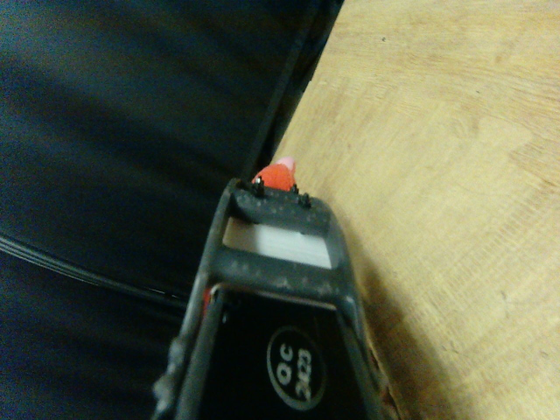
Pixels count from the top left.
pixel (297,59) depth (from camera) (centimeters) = 47
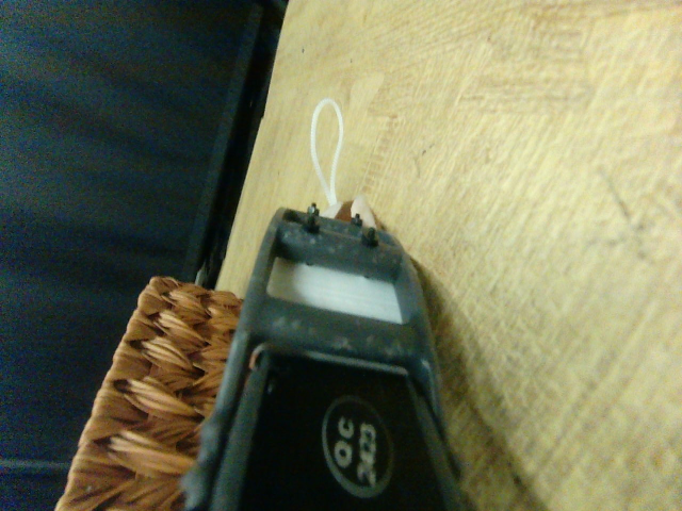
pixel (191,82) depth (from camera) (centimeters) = 46
